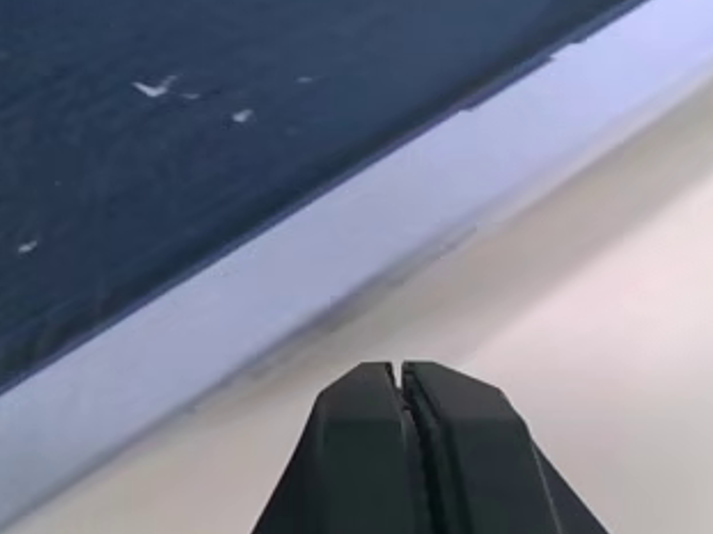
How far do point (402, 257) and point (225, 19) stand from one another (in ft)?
0.100

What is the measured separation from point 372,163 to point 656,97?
0.034 m

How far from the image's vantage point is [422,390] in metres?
0.082

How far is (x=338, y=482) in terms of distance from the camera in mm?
71

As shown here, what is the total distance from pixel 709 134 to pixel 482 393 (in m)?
0.083

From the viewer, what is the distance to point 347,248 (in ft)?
0.296

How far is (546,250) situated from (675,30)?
0.038m

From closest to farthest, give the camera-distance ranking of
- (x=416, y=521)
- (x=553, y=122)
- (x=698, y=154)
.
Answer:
(x=416, y=521) → (x=553, y=122) → (x=698, y=154)

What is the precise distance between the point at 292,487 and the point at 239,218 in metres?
0.029

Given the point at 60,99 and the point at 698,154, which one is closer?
the point at 60,99

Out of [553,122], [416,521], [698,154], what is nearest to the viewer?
[416,521]

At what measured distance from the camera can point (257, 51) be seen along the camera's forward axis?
0.095 m

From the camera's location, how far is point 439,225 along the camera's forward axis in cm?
9.4

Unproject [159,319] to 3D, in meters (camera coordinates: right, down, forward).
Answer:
(-0.018, 0.005, 0.084)

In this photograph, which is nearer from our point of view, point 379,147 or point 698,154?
point 379,147

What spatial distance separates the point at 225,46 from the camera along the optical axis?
0.094m

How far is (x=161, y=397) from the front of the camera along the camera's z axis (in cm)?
8.3

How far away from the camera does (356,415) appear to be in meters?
0.077

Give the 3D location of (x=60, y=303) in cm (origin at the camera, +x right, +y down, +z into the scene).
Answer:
(-2.8, 0.3, 8.4)

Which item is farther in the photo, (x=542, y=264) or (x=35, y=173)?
(x=542, y=264)

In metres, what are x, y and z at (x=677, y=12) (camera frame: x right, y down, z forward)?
(0.036, -0.029, 0.106)

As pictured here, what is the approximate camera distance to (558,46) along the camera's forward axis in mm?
103

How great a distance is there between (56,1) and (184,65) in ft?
0.046
